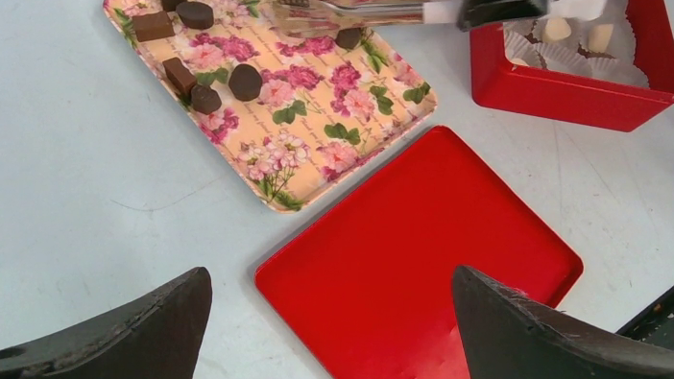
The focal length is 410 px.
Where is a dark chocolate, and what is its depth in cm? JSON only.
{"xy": [245, 79], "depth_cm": 38.5}
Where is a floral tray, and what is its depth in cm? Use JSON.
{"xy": [344, 101], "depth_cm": 41.8}
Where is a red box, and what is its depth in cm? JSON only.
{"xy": [513, 88], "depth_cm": 41.5}
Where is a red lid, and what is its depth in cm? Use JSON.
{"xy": [355, 281], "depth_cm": 36.0}
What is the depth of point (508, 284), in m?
0.382
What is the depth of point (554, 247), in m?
0.401
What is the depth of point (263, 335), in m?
0.335
